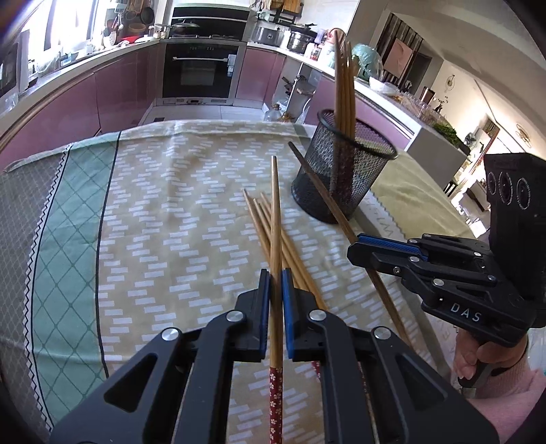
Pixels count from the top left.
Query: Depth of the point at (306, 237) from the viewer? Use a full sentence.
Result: The camera is separated from the point at (306, 237) by 8 in.
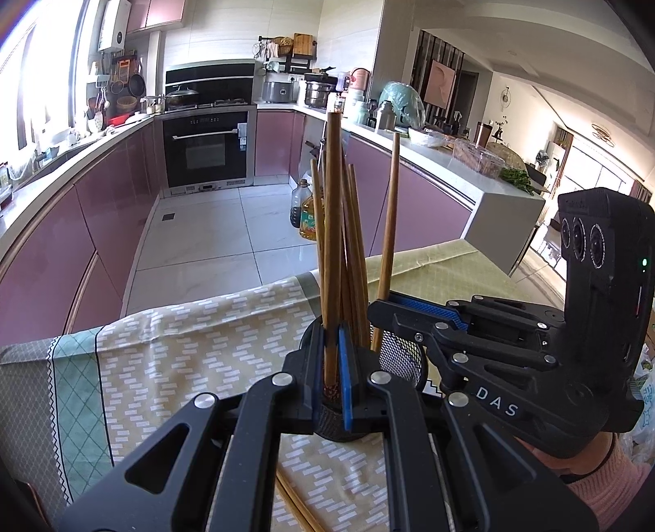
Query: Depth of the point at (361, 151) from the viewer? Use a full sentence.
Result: The camera is separated from the point at (361, 151) by 44 in.
